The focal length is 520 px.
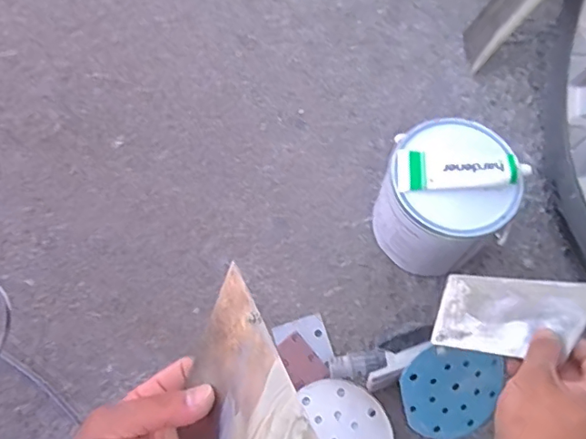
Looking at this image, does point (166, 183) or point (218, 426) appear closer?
point (218, 426)

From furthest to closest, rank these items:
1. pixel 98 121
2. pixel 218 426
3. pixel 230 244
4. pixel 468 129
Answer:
1. pixel 98 121
2. pixel 230 244
3. pixel 468 129
4. pixel 218 426

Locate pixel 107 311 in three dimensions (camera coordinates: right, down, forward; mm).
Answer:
(-253, 126, 718)

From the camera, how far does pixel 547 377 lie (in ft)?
1.22

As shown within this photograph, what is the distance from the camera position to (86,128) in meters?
0.83

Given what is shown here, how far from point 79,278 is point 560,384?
1.997 feet

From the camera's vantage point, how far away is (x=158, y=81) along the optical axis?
874 millimetres

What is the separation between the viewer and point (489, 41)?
0.80 m

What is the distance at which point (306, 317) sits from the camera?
27.44 inches

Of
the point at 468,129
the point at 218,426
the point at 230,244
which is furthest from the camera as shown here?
the point at 230,244

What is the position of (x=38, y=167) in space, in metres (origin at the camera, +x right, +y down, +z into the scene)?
(-0.388, -0.080, 0.809)

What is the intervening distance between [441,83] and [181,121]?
1.416 feet

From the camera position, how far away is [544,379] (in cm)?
37.3

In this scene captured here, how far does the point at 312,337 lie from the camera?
685 mm

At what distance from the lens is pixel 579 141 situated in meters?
0.68

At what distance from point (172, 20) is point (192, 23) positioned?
35 millimetres

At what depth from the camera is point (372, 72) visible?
2.821 ft

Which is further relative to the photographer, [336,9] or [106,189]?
[336,9]

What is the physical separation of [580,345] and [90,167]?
69.6cm

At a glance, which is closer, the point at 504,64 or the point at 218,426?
the point at 218,426

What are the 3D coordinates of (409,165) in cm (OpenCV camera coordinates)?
(13.6, -6.3, 59.3)

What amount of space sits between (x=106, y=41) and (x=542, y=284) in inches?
31.39

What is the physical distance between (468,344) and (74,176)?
623mm
